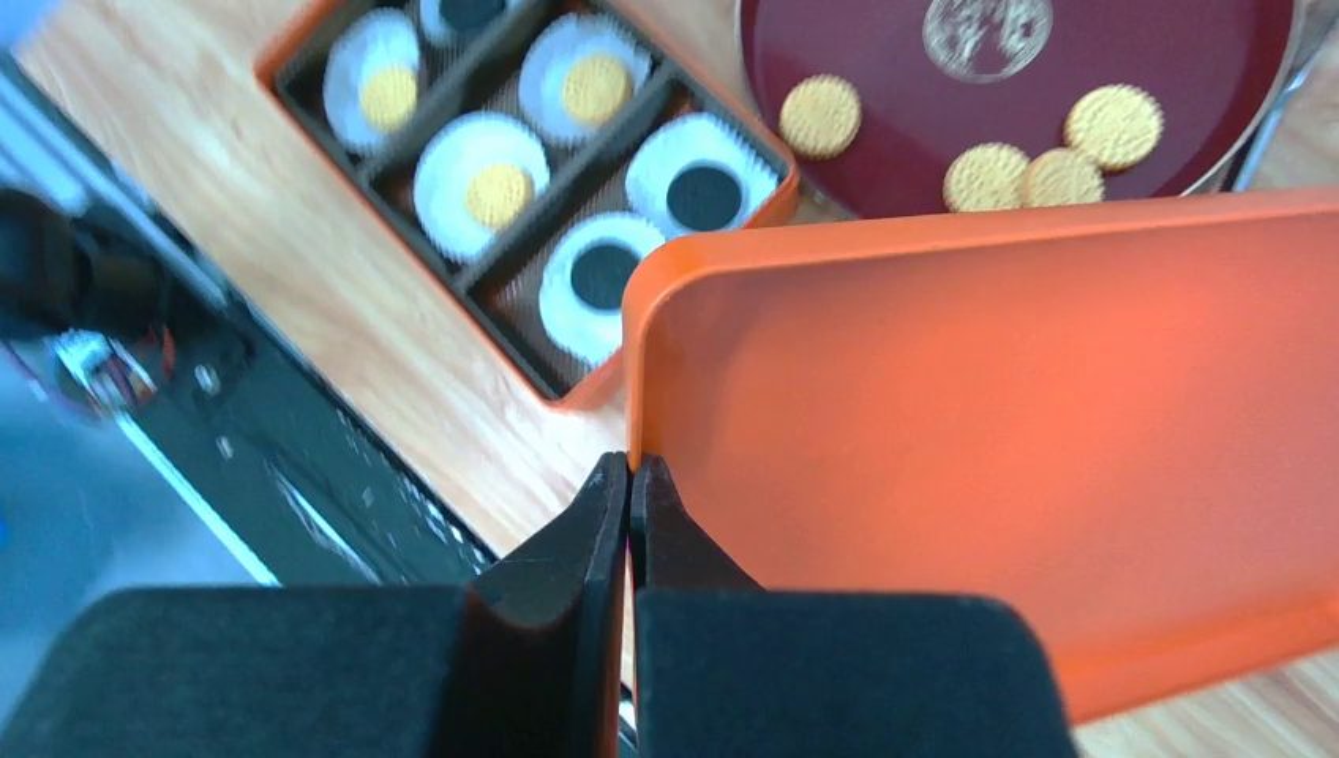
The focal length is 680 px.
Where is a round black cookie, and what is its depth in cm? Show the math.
Location: (705, 198)
Endpoints: (667, 198), (741, 198)
Size in the image = 741 - 667 = 74 px
True size: about 4.7 cm
Depth = focal length * true size / size in the image = 680 * 4.7 / 74 = 43.2 cm
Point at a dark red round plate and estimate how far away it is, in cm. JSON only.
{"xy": [968, 71], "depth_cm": 41.1}
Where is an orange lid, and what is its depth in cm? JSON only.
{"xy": [997, 403], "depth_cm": 17.6}
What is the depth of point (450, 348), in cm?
46.6
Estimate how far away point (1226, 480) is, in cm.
22.2
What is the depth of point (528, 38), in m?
0.45
